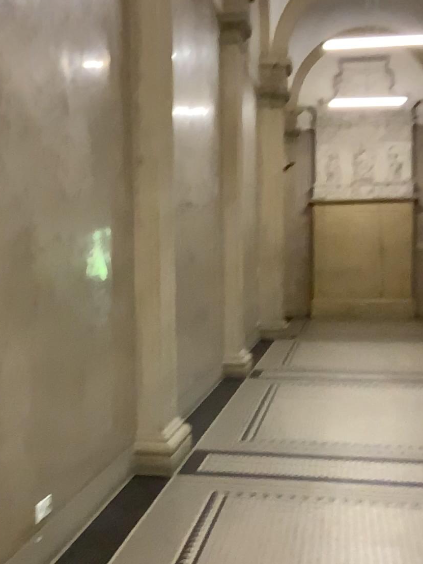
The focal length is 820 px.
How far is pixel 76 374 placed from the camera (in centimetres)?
432

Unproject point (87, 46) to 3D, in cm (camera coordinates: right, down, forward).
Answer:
(-69, -131, 453)

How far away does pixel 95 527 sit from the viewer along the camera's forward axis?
4.30m

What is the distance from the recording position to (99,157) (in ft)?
15.6

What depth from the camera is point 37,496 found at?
377cm

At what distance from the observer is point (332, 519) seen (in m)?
4.47

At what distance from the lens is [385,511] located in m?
4.62

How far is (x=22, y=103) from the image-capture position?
3595 mm

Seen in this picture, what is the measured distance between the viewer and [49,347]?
154 inches

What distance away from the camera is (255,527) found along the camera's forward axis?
4.34m
